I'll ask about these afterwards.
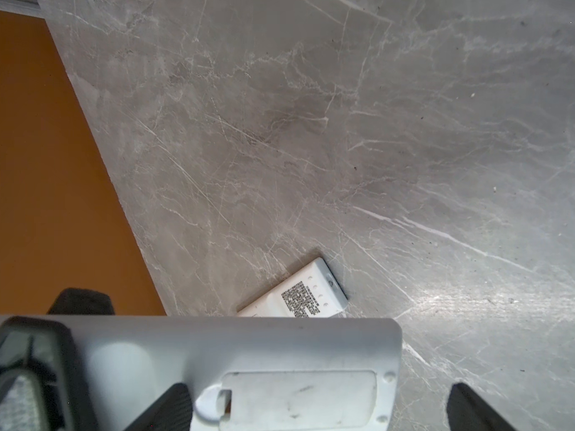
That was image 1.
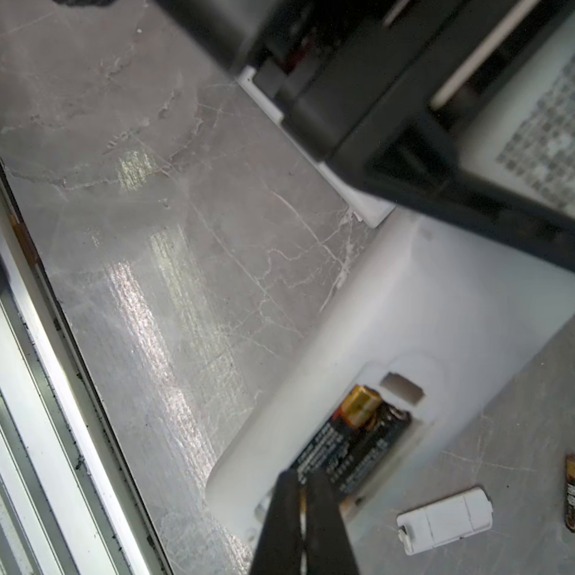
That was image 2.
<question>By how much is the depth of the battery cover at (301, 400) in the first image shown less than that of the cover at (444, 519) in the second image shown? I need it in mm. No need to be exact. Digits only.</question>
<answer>156</answer>
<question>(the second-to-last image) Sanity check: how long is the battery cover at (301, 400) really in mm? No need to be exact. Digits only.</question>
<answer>57</answer>
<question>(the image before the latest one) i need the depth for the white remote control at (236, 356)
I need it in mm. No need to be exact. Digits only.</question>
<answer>100</answer>
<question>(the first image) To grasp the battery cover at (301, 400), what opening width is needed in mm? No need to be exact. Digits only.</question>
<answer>23</answer>
